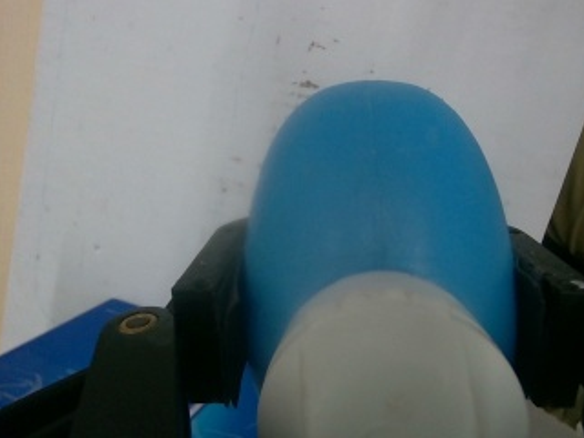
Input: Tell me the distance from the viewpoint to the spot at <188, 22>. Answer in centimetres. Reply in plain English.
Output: Measured from the camera, the spot at <188, 22> is 37.1 centimetres away.
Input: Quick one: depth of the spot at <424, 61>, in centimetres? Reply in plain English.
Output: The camera sees the spot at <424, 61> at a depth of 33.5 centimetres.
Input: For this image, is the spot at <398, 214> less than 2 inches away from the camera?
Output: No.
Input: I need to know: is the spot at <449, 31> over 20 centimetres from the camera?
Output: Yes.
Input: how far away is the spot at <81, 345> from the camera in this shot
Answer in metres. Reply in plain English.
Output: The distance from the camera to the spot at <81, 345> is 0.334 metres.
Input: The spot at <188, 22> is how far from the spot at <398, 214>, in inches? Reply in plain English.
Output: The spot at <398, 214> and the spot at <188, 22> are 14.4 inches apart.
